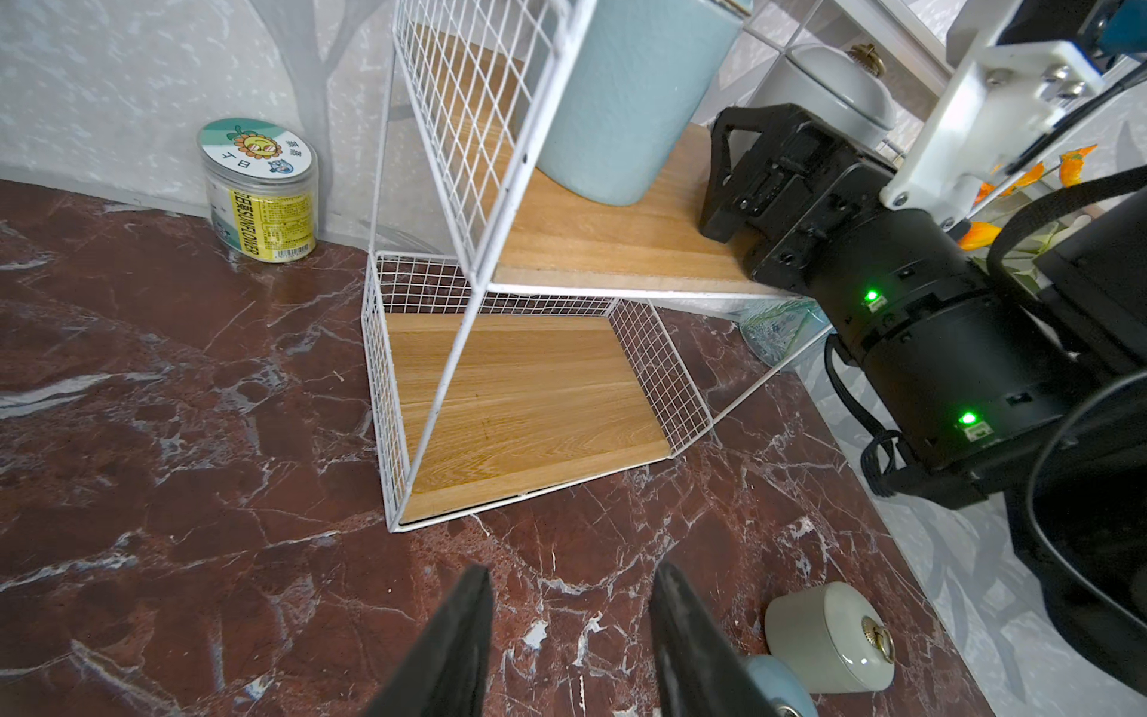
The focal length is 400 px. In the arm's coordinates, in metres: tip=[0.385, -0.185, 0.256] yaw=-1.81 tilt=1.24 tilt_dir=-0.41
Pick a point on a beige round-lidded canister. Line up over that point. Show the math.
Beige round-lidded canister: pixel (826, 633)
Spot straight below the gripper: (405, 685)
Error right in the picture ≈ 0.325 m
Error up in the picture ≈ 0.037 m
Picture right, in the arm's axes = (cos(yaw), sin(yaw)) = (cos(-1.81), sin(-1.81)) = (-0.237, -0.972)
Picture up, in the arm's axes = (-sin(yaw), cos(yaw)) = (0.972, -0.237)
Move = error right · picture right + error up · picture up = 0.325 · (-0.237, -0.972) + 0.037 · (0.972, -0.237) = (-0.041, -0.325) m
Target = tip + move = (0.385, -0.185) + (-0.041, -0.325) = (0.344, -0.510) m
Length of the move = √((-0.041)² + (-0.325)²) = 0.328 m
Lined up before moving (within 0.02 m)? 0.328 ≥ 0.02, so no
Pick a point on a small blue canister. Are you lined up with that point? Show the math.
Small blue canister: pixel (655, 48)
Spot straight below the gripper: (405, 685)
Error right in the picture ≈ -0.001 m
Error up in the picture ≈ 0.148 m
Picture right, in the arm's axes = (cos(yaw), sin(yaw)) = (cos(-1.81), sin(-1.81)) = (-0.237, -0.972)
Picture up, in the arm's axes = (-sin(yaw), cos(yaw)) = (0.972, -0.237)
Move = error right · picture right + error up · picture up = -0.001 · (-0.237, -0.972) + 0.148 · (0.972, -0.237) = (0.144, -0.034) m
Target = tip + move = (0.385, -0.185) + (0.144, -0.034) = (0.529, -0.219) m
Length of the move = √(0.144² + (-0.034)²) = 0.148 m
Lined up (within 0.02 m)? 0.148 ≥ 0.02, so no
